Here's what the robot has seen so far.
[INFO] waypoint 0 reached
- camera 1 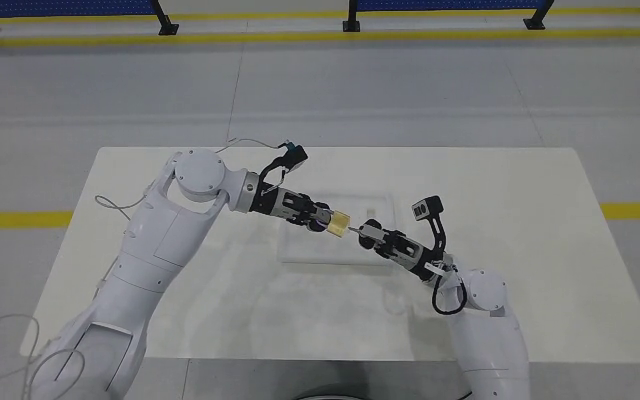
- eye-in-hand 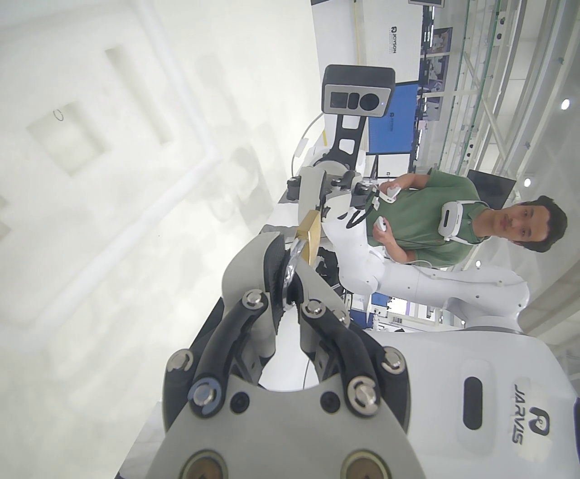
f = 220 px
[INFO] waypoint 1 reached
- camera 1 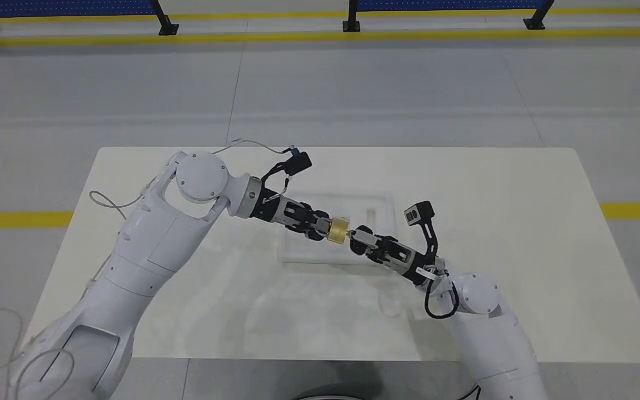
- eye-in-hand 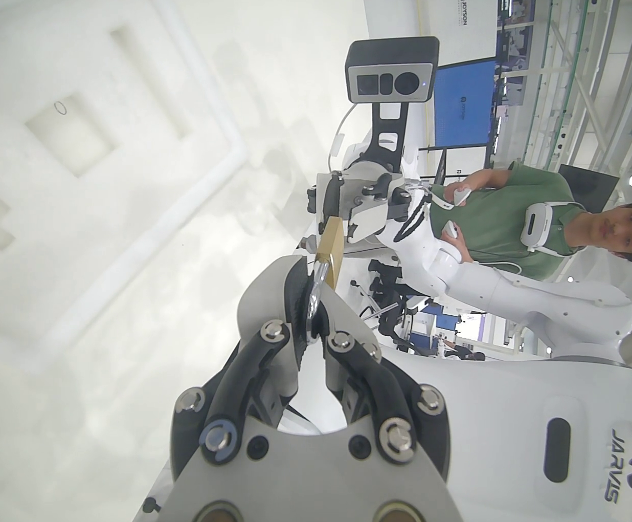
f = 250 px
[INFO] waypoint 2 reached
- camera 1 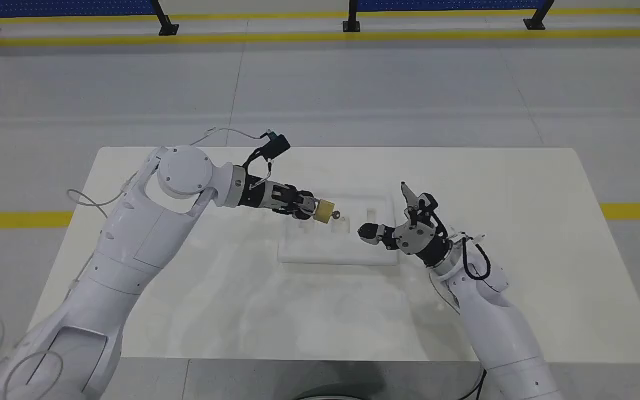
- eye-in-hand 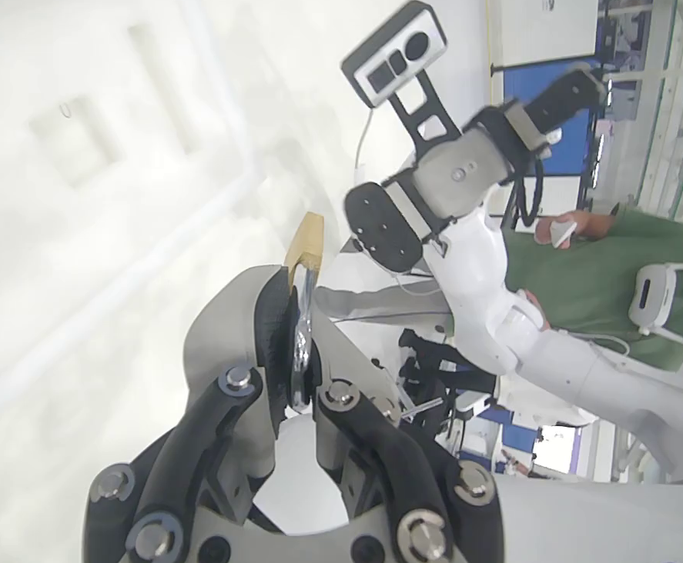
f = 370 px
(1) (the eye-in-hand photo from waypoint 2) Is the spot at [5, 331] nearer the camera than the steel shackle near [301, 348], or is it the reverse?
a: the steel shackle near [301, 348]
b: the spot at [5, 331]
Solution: a
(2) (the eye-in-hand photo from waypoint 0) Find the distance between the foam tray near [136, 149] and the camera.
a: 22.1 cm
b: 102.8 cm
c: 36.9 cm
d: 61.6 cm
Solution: a
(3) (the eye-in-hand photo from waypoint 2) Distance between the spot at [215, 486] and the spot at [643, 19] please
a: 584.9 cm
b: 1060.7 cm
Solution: a
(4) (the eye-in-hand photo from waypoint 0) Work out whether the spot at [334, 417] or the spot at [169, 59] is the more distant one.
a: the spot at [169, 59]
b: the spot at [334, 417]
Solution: a
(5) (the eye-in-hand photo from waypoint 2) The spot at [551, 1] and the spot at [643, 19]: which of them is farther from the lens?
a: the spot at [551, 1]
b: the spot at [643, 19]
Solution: b
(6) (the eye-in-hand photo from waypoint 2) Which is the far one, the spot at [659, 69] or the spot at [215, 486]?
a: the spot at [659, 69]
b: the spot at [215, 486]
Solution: a
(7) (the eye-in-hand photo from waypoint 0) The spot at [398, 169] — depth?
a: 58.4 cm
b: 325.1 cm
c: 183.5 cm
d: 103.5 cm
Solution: b
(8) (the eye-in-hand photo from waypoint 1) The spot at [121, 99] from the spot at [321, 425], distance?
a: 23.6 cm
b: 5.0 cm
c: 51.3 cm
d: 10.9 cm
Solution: c
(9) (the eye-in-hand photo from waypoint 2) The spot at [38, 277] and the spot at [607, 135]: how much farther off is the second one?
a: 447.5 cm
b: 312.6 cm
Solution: a
